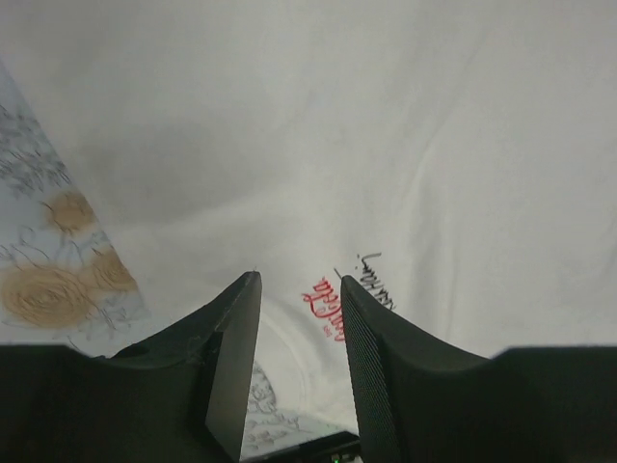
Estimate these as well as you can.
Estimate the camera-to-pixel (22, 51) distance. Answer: Roughly 13.6 cm.
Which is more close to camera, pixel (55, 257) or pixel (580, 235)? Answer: pixel (55, 257)
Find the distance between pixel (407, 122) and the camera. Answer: Approximately 18.6 cm.
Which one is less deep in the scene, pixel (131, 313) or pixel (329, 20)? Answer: Should be pixel (329, 20).
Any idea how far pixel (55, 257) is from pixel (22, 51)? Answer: Estimated: 9.4 cm.
